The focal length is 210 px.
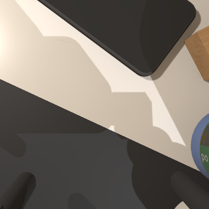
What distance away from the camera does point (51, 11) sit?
187 mm

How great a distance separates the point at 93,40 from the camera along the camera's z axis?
0.181 metres

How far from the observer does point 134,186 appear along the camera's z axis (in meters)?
0.185

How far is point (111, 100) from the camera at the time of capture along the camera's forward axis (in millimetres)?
186

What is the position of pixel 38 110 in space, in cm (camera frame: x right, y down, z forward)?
(-5.9, 0.5, 18.3)

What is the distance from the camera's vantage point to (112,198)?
0.183 m

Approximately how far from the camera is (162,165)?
187 mm

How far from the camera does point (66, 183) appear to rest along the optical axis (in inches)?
7.12

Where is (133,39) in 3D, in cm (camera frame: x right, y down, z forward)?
(2.5, -5.6, 18.2)

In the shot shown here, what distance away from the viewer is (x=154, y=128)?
0.187 meters

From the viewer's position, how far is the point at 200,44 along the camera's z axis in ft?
0.569

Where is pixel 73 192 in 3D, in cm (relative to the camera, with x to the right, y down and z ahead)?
(-2.8, 7.7, 18.1)

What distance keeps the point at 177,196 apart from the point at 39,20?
19.9 cm
